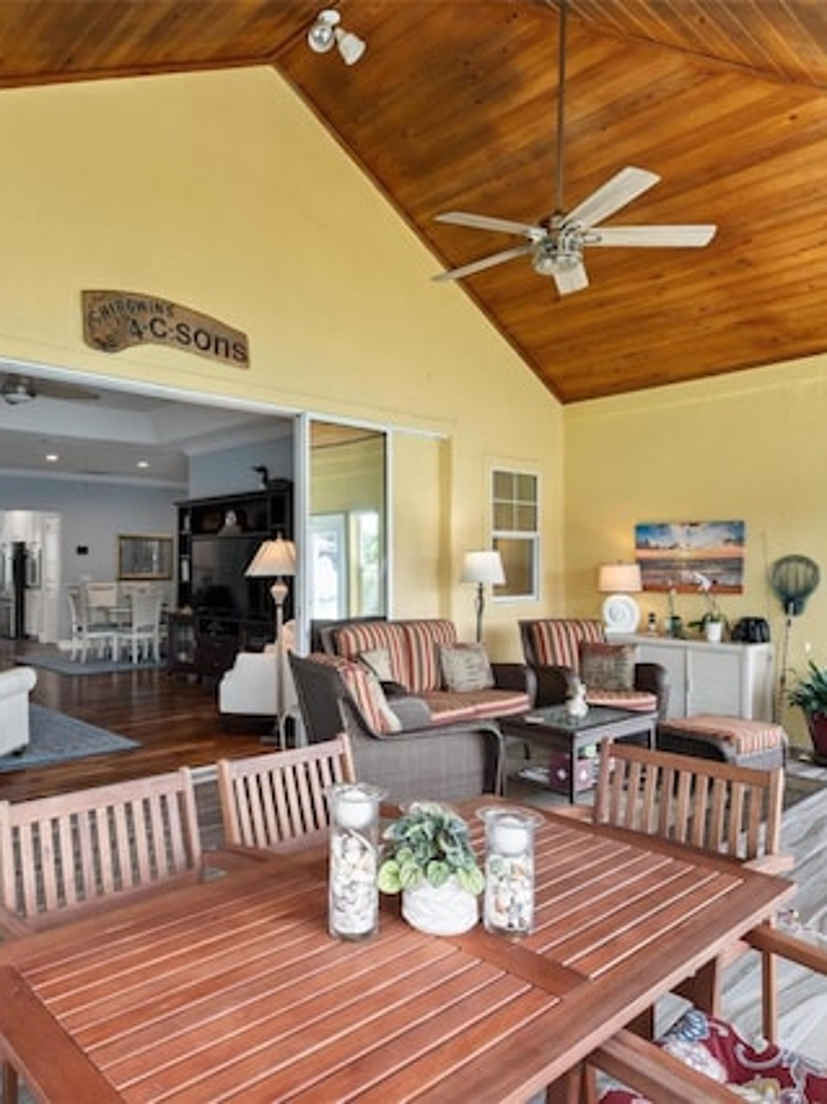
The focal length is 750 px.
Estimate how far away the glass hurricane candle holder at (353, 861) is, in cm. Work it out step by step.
Endpoints: (354, 783), (353, 940)
Real size ≈ 28.9 cm
Size in the image = sqrt((354 - 353)^2 + (940 - 783)^2) = 157 px
Distance = focal length * real size / size in the image = 750 * 28.9 / 157 = 138.1 cm
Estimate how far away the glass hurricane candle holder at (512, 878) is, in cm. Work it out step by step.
Endpoints: (509, 807), (509, 935)
Real size ≈ 23.9 cm
Size in the image = 935 - 807 = 128 px
Distance = focal length * real size / size in the image = 750 * 23.9 / 128 = 140.0 cm
